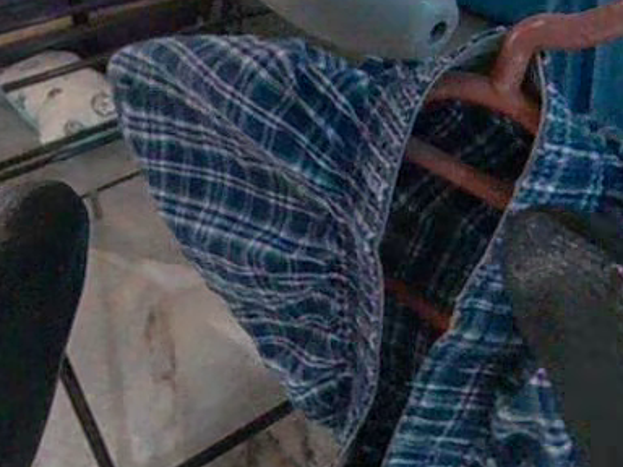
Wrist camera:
1. Now find how far point (302, 135) is from point (171, 420). I need it in mm.
about 779 mm
2. Now find how far point (153, 153) is from point (137, 287). I need it in mm.
about 841 mm
3. Now find how far point (258, 98) is from point (367, 175). I need it in mm.
about 47 mm
